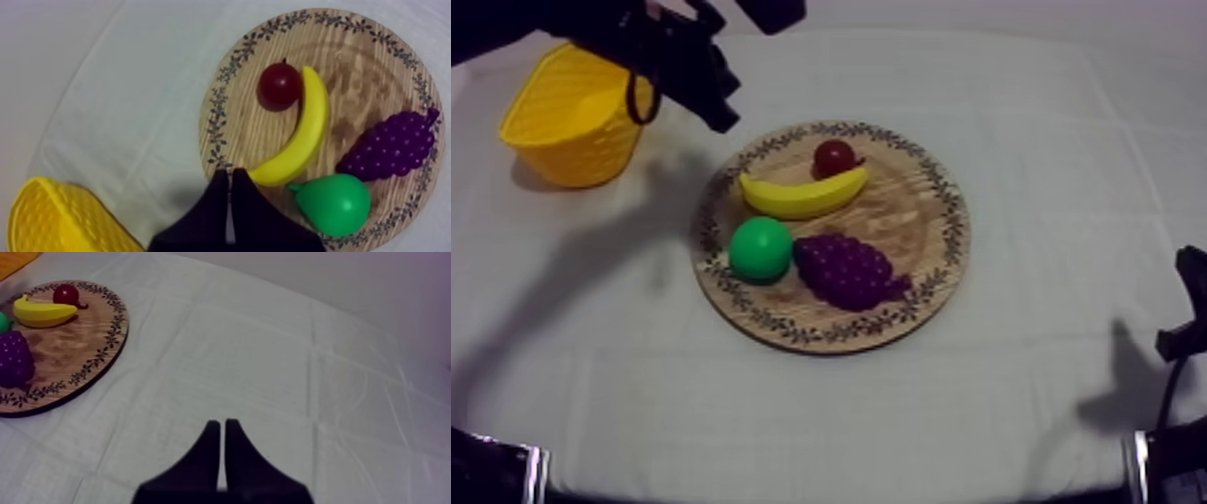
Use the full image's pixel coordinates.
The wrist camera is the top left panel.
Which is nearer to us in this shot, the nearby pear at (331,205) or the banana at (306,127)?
The nearby pear.
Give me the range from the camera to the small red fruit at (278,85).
28.2cm.
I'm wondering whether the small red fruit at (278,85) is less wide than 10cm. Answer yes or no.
Yes.
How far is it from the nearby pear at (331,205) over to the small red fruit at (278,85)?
14.2cm.
